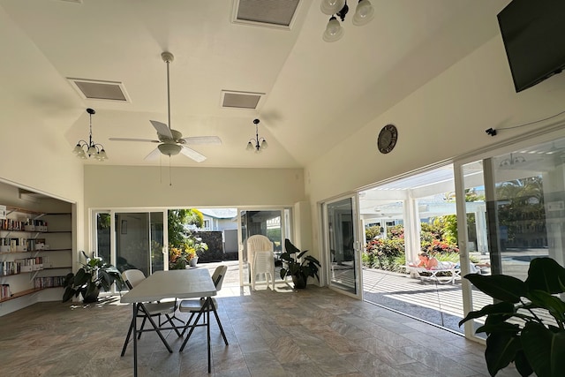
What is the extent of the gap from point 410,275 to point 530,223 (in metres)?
5.98

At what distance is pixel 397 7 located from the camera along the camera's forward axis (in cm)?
319

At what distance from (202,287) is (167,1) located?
268cm

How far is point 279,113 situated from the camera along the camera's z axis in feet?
19.2

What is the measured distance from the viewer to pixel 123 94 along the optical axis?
16.6ft

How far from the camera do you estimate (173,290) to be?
3072 mm

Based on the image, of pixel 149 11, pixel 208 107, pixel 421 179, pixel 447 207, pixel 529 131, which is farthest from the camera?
pixel 447 207

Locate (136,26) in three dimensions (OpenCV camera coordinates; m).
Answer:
(-1.50, -1.66, 3.53)

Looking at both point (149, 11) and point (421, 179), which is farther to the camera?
point (421, 179)

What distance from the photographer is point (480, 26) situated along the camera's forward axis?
3.00 meters

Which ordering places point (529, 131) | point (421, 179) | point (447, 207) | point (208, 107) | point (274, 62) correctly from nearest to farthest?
point (529, 131)
point (274, 62)
point (208, 107)
point (421, 179)
point (447, 207)

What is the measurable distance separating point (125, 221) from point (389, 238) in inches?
301

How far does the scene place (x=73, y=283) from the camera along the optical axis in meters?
6.22

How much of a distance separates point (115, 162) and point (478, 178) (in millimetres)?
6597

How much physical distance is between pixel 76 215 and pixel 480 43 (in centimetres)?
711

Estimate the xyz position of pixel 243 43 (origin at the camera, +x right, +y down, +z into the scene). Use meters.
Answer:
(-0.45, -1.66, 3.93)

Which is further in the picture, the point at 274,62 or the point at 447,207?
the point at 447,207

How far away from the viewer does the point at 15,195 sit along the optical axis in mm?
6391

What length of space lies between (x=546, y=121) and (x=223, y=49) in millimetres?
3240

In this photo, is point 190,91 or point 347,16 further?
point 190,91

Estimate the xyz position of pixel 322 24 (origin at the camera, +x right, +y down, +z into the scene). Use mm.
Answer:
(425, -1739, 3643)

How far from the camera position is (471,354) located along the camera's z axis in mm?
3180

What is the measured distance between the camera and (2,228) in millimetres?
5664
